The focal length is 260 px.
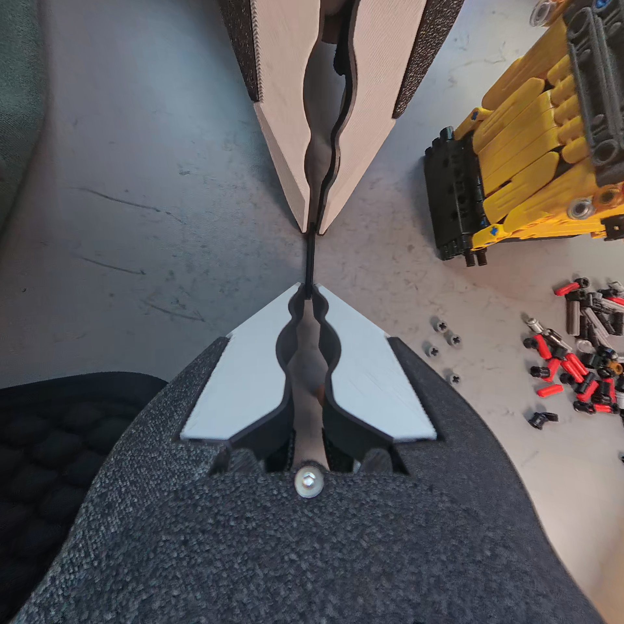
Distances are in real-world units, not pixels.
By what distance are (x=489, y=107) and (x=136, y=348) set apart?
0.724 ft

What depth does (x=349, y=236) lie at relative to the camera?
0.163 metres

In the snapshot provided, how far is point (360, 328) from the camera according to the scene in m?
0.100

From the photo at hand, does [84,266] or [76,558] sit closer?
[76,558]

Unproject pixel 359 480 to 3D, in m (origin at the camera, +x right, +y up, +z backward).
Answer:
(0.009, -0.033, -0.052)

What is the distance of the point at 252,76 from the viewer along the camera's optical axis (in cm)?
10.4

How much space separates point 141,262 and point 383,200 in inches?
5.88

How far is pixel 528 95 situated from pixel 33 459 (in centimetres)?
26.1

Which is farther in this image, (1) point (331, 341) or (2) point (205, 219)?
(2) point (205, 219)

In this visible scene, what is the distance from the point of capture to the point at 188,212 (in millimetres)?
151

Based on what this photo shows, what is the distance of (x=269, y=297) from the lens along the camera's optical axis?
0.153 m

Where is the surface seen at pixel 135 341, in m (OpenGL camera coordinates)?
(-0.095, -0.016, -0.140)

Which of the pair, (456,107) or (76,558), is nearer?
(76,558)

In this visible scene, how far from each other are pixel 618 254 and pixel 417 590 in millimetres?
269

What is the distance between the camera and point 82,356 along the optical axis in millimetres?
135

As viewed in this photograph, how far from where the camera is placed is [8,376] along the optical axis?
5.11 inches

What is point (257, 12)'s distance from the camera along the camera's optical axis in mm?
93

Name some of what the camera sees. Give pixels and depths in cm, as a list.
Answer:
- black cushion (50, 439): 11.2 cm
- rod (310, 263): 15.4 cm
